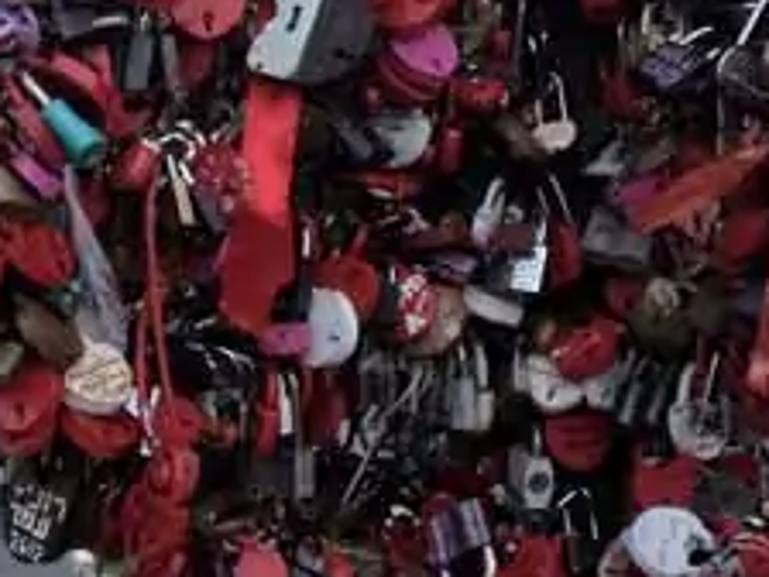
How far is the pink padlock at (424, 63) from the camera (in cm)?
256.2
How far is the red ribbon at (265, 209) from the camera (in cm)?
241.8
